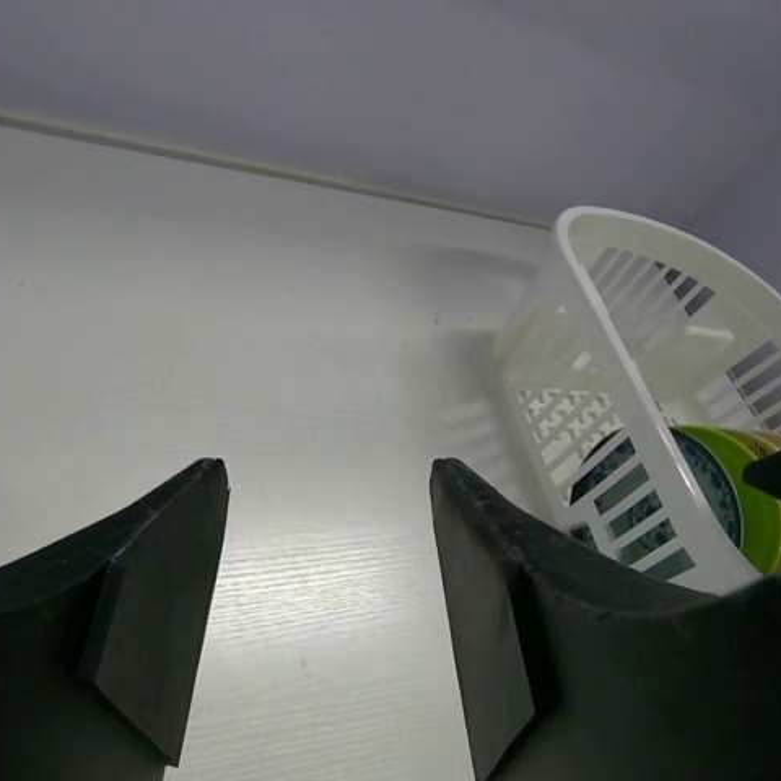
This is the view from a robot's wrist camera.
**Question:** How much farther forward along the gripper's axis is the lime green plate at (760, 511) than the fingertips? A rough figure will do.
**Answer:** roughly 13 centimeters

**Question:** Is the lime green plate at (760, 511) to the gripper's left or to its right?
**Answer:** right

